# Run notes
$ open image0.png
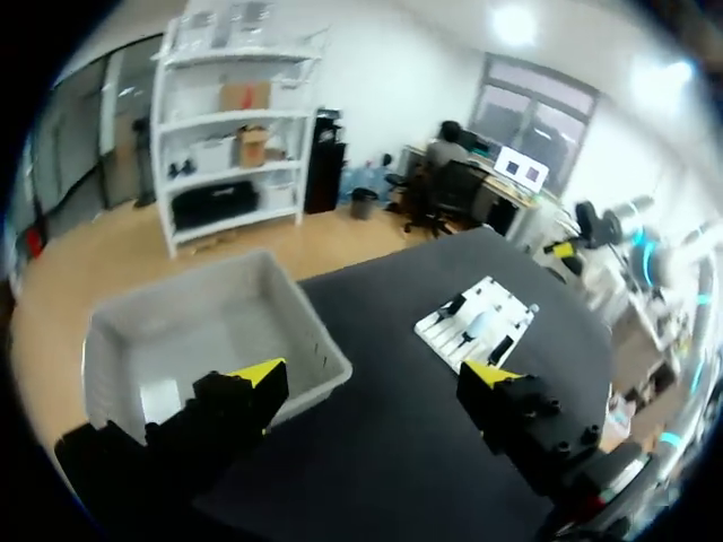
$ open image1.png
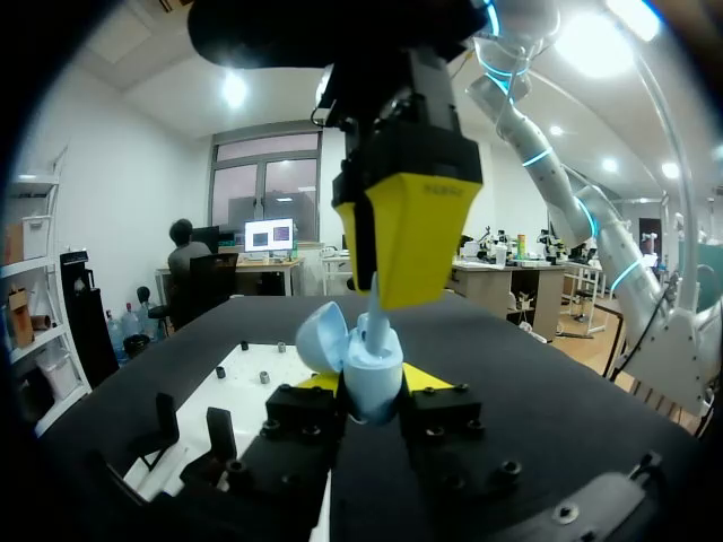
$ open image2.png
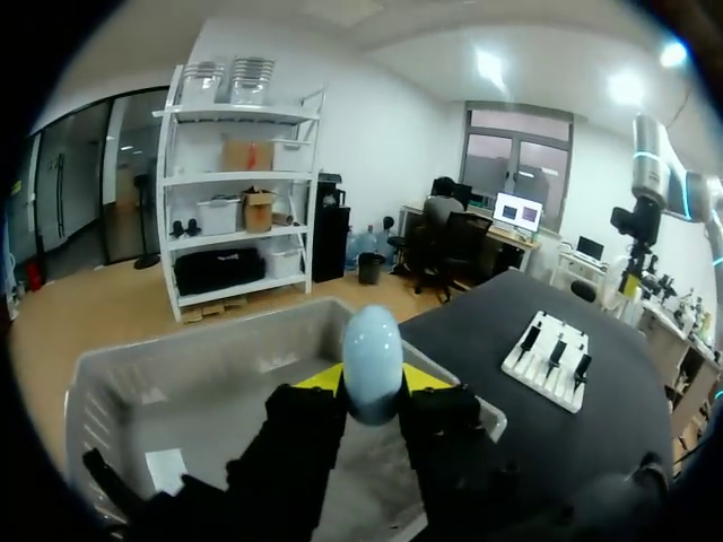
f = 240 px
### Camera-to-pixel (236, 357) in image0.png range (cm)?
Approx. 28.1 cm.

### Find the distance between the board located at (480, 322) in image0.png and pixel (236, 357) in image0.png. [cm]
Approx. 37.5 cm.

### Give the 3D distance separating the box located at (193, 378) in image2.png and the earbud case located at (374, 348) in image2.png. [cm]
Approx. 21.7 cm.

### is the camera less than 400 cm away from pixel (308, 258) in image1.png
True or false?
True.

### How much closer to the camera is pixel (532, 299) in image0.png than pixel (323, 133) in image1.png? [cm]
202.8 cm.

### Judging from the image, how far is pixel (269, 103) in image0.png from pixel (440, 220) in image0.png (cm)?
Approx. 190.3 cm.

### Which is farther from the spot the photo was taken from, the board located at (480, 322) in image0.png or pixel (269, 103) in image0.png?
Pixel (269, 103) in image0.png.

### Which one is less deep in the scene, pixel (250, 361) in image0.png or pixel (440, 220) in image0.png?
Pixel (250, 361) in image0.png.

